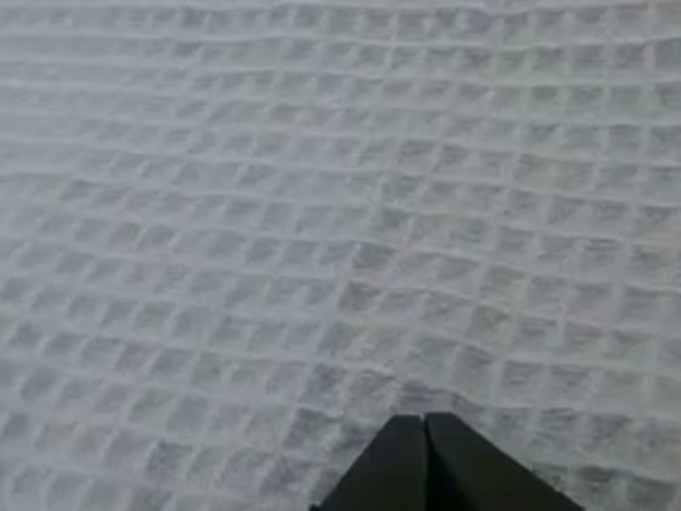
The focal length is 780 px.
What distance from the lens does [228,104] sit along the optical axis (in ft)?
0.51

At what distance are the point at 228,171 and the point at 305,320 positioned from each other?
0.125 ft

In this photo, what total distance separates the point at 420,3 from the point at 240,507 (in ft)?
0.34

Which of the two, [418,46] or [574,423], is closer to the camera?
[574,423]

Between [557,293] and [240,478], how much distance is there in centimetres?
5.4

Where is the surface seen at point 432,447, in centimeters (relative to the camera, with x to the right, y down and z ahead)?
(1.1, 2.3, 9.1)

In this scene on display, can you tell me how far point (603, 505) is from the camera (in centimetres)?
9.7

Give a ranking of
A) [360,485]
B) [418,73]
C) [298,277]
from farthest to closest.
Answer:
[418,73], [298,277], [360,485]

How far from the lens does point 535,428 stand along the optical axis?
4.10 inches

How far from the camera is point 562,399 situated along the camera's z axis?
0.10 m

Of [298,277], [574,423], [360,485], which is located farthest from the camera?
[298,277]

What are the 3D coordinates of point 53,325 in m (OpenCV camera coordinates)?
(-0.048, 0.012, 0.130)

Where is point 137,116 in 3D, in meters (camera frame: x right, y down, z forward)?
(-0.041, -0.028, 0.160)

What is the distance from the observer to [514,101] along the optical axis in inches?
5.52

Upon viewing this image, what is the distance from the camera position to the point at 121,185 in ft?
0.49

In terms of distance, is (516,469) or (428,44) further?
(428,44)

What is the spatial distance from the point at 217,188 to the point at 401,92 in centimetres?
3.9

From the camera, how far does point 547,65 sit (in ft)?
0.47

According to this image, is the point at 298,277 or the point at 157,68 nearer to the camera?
the point at 298,277

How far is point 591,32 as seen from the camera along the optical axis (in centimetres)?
14.4

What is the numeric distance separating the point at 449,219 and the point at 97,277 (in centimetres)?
6.1

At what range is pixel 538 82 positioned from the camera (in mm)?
141
